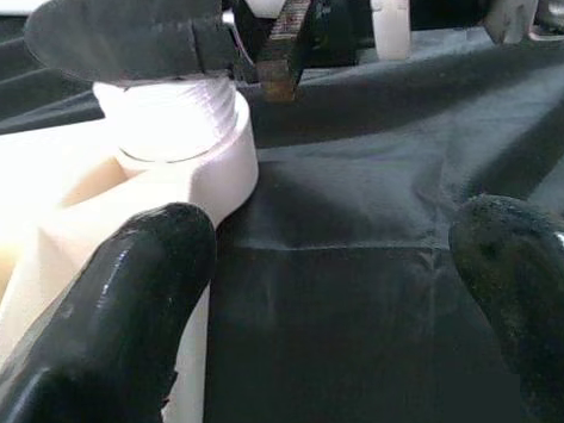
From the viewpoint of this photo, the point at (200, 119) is 16.9 centimetres away.
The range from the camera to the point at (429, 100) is 26.2 centimetres.
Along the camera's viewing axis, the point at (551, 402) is 6.8 centimetres out.
